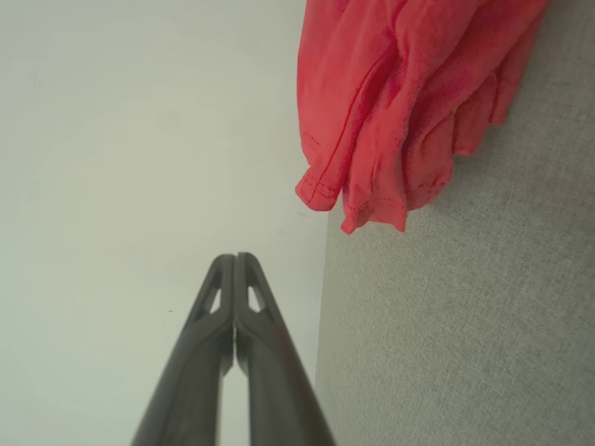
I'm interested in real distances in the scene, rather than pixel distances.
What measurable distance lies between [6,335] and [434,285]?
776mm

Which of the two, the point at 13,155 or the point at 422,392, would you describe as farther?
the point at 13,155

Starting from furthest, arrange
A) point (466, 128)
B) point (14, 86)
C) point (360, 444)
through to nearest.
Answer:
1. point (14, 86)
2. point (360, 444)
3. point (466, 128)

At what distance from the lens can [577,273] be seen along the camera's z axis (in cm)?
15.8

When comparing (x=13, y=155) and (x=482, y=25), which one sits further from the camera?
(x=13, y=155)

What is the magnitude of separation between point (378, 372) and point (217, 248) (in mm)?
394

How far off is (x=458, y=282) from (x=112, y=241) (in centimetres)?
56.8

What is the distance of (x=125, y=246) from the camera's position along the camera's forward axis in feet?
2.028

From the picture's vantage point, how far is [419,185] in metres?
0.212

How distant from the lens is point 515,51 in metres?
0.183

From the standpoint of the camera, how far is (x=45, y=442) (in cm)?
72.4

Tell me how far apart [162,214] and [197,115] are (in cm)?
17.3

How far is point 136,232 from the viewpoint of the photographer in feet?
2.017

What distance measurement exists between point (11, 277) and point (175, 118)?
41.9cm

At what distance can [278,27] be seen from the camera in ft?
1.820

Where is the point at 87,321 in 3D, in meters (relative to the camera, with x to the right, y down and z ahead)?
(-0.401, 0.187, 0.650)

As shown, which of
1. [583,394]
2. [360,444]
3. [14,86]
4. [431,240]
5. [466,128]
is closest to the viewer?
[583,394]

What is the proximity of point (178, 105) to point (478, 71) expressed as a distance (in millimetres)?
483

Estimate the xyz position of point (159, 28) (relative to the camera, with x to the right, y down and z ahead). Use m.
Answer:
(-0.198, -0.279, 0.532)

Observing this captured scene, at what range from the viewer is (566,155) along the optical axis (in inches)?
6.51

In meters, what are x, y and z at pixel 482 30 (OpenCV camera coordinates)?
(0.078, -0.081, 0.173)

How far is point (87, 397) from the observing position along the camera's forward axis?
70.2cm
